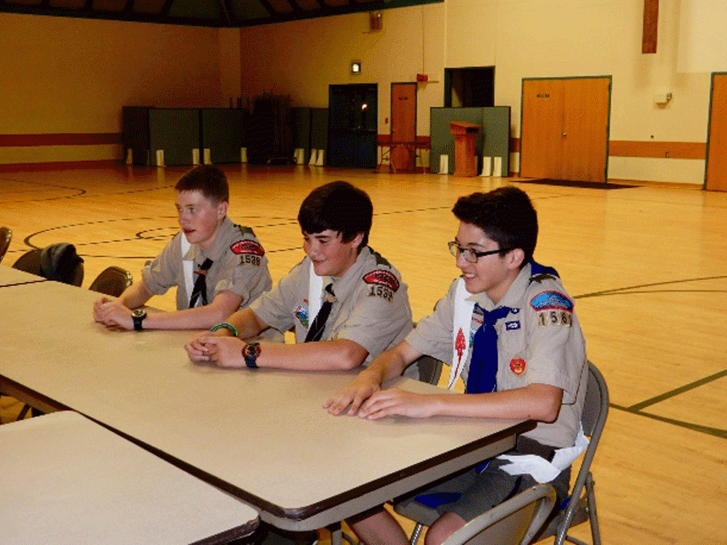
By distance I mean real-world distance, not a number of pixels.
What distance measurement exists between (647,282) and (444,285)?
1850 mm

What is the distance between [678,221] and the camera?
1180 cm

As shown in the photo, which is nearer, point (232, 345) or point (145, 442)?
point (145, 442)

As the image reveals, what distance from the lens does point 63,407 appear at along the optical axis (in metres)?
2.29

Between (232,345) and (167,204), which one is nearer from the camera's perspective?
(232,345)

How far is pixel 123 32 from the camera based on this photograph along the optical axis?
22523 millimetres

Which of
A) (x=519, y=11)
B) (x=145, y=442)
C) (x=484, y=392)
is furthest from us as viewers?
(x=519, y=11)

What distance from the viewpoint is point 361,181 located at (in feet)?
59.3

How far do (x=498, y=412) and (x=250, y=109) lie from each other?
2248cm

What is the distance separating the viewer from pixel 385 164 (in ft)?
69.9

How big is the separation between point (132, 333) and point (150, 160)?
1989 cm

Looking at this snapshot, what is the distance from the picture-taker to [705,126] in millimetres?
15391

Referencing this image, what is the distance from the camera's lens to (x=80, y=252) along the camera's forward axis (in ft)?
31.2

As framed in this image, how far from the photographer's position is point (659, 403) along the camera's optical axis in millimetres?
4694

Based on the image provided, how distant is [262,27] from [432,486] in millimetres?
22678

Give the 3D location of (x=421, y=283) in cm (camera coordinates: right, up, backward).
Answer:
(51, -10, -777)

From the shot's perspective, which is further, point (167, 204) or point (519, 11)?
point (519, 11)

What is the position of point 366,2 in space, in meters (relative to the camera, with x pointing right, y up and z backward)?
(0.08, 6.27, -20.66)

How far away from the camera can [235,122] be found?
23.6 metres

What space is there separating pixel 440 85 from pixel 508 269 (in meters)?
17.3

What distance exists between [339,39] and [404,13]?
2.36 meters

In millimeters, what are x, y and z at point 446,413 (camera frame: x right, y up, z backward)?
(208, -354, -2237)

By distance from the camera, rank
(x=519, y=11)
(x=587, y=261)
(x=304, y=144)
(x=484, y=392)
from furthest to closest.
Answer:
(x=304, y=144) → (x=519, y=11) → (x=587, y=261) → (x=484, y=392)
